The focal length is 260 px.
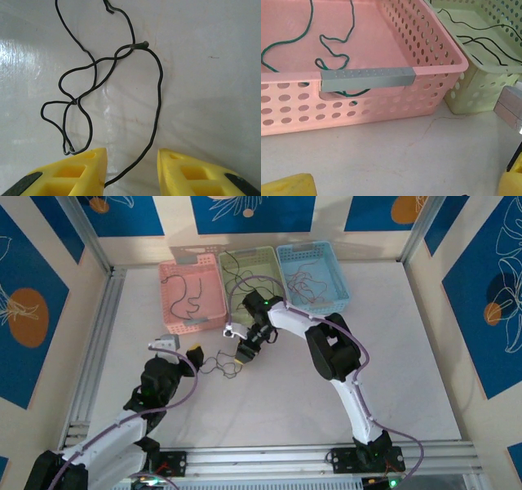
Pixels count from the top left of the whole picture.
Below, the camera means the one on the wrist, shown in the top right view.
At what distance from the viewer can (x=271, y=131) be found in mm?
245

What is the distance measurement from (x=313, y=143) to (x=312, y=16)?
0.709 feet

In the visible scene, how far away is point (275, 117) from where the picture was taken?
0.230m

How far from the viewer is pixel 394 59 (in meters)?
0.369

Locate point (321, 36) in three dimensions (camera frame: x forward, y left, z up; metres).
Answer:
(0.371, 0.098, 0.086)

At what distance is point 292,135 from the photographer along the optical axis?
0.257 meters

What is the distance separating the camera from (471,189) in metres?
0.255

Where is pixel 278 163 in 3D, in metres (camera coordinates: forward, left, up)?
(0.236, 0.098, -0.057)

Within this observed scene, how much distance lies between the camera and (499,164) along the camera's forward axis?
0.283m

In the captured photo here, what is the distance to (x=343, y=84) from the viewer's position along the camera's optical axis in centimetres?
20.8

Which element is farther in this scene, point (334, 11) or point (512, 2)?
point (512, 2)

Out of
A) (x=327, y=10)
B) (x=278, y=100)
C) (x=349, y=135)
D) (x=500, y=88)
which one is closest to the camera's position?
(x=278, y=100)

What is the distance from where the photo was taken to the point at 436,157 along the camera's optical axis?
0.273 meters

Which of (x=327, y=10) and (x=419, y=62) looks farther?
(x=327, y=10)

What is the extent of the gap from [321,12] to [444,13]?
0.766ft

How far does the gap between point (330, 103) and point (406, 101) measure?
0.077 meters

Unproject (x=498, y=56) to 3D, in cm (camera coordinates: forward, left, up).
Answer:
(43.6, -18.1, 7.0)

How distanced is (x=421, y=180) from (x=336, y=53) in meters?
0.198

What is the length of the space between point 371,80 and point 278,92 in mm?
72

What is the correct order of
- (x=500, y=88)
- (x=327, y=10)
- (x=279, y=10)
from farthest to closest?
(x=327, y=10) → (x=279, y=10) → (x=500, y=88)

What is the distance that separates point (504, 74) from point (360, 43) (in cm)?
20.6

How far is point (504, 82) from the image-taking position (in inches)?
11.05

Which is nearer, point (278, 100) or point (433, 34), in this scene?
point (278, 100)
